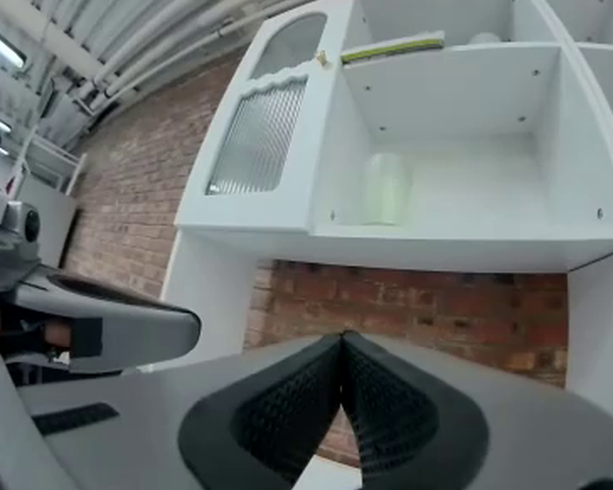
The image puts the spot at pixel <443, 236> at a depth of twenty-five centimetres.
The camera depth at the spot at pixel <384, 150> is fifty-seven centimetres.
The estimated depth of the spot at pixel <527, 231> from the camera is twenty-one centimetres.
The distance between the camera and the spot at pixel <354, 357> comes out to ten centimetres.
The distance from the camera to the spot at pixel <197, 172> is forty-eight centimetres.
